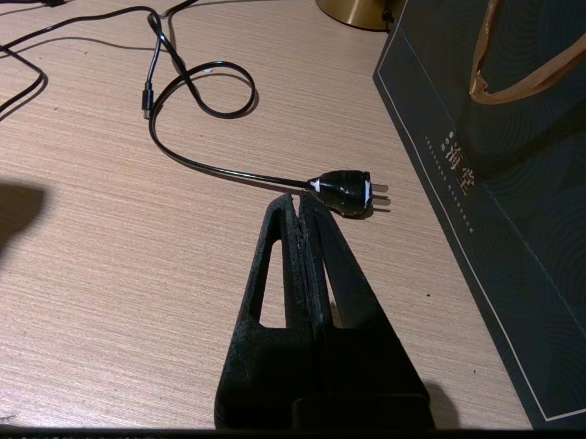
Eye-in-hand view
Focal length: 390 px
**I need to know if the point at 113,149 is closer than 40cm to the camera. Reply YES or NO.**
YES

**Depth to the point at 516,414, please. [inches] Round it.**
approx. 9in

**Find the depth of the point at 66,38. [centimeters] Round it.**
approx. 36cm

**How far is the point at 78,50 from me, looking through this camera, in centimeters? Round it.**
approx. 35cm

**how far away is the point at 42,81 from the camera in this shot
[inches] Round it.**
approx. 13in

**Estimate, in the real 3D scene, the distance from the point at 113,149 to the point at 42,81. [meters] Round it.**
approx. 0.11m

